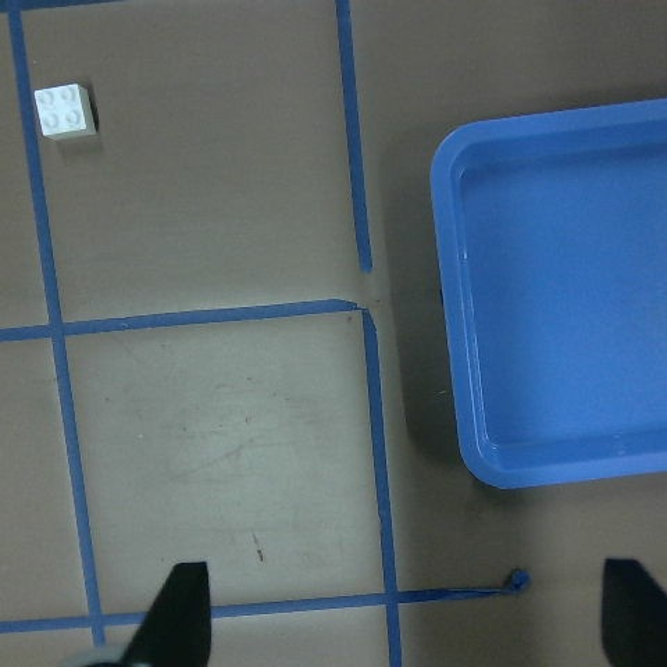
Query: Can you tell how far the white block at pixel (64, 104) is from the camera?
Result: approx. 45.1 centimetres
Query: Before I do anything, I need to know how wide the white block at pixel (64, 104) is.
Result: approx. 3.6 centimetres
